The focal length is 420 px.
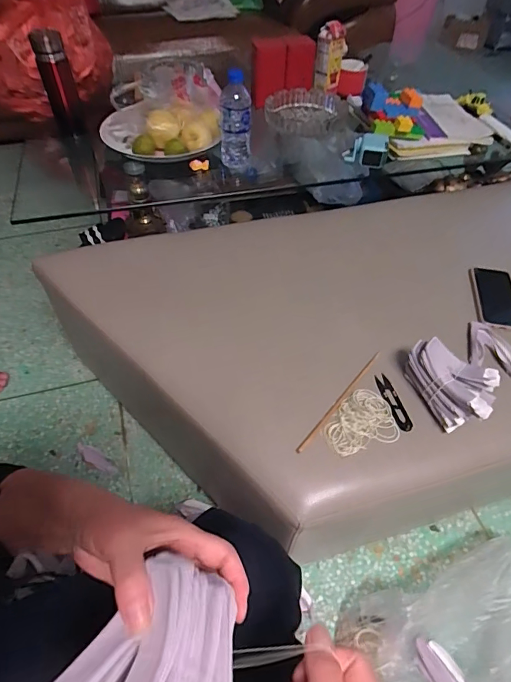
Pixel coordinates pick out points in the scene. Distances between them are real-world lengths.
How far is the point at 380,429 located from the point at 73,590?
0.434 m

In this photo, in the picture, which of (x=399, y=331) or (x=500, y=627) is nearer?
(x=500, y=627)

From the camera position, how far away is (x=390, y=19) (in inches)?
75.02

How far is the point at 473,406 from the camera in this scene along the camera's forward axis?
0.566 metres

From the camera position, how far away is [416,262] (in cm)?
99.4

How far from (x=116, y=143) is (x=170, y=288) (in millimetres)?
396

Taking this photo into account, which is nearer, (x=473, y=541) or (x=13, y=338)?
(x=473, y=541)

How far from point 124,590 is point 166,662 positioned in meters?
0.046

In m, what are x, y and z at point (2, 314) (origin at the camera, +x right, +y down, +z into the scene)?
(-0.736, -0.078, 1.218)

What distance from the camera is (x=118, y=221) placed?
4.085 ft

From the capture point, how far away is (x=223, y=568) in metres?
0.308

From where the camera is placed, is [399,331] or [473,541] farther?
[399,331]

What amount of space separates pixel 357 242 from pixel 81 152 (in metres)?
0.734

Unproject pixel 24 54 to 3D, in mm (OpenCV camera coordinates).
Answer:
(-522, -647, 947)

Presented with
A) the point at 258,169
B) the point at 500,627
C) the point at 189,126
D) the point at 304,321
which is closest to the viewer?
the point at 500,627

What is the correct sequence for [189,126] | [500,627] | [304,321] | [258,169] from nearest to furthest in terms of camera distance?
[500,627] → [189,126] → [304,321] → [258,169]

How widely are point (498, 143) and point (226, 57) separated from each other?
3.857 ft

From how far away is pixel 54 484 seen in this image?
0.327 metres

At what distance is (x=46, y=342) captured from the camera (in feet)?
3.812

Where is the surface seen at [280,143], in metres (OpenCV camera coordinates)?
(0.085, -0.665, 1.415)

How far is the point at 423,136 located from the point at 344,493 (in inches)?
34.94

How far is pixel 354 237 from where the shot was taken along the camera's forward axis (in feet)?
3.348

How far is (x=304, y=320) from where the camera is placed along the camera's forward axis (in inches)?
42.67
